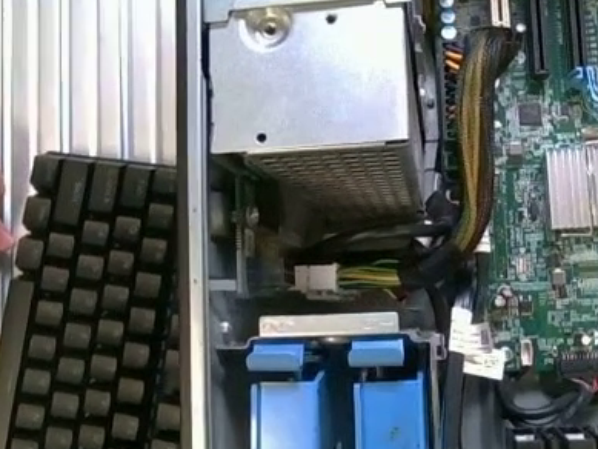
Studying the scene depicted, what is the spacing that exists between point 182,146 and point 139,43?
0.24 meters

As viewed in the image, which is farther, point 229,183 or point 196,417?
point 229,183

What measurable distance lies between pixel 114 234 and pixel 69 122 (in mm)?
103

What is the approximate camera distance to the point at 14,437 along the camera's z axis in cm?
35.3

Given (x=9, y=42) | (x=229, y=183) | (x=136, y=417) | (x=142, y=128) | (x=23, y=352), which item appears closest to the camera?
(x=229, y=183)

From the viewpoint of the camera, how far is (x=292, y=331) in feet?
0.64

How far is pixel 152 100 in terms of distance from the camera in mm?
403

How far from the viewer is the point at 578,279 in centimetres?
30.3

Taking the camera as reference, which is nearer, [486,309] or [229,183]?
[229,183]

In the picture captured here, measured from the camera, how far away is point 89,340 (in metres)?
0.35

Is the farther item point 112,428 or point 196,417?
point 112,428

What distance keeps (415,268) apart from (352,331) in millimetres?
78

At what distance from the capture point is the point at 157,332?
34.2cm

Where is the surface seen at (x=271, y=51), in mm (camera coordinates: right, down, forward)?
(-8, -55, 199)

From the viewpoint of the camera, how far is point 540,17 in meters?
0.32

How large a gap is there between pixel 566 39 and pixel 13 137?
34.9cm

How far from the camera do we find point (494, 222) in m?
0.32

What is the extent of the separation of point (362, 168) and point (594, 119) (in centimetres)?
17.1

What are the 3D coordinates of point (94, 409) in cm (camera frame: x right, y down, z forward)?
(-11.2, 10.2, 34.3)

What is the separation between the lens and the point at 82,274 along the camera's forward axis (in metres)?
0.36

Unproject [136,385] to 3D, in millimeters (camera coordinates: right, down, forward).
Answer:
(-88, 88, 337)

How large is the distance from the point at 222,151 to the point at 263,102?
2.0cm

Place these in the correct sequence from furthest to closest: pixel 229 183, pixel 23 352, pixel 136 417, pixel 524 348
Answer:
pixel 23 352 > pixel 136 417 > pixel 524 348 > pixel 229 183
